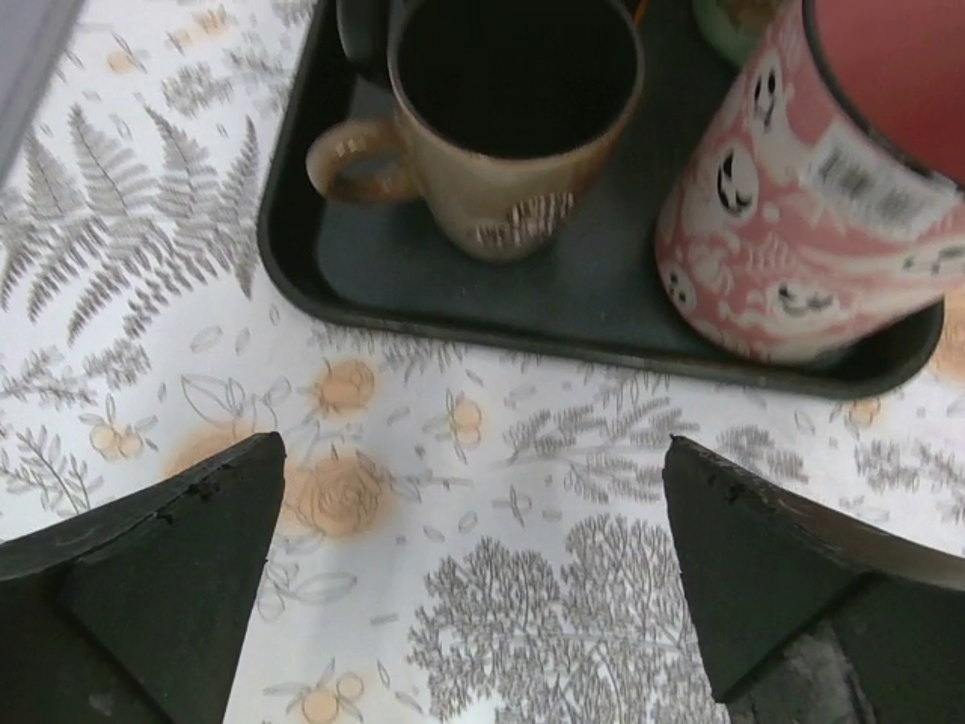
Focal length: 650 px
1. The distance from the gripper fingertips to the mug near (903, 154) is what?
10.8 cm
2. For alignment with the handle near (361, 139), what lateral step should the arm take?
left by 2.9 cm
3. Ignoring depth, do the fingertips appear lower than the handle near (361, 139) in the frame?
yes
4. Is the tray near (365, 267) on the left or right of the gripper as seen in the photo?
left
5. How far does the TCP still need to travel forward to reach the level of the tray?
10.5 cm
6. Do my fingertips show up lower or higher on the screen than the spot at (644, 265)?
lower
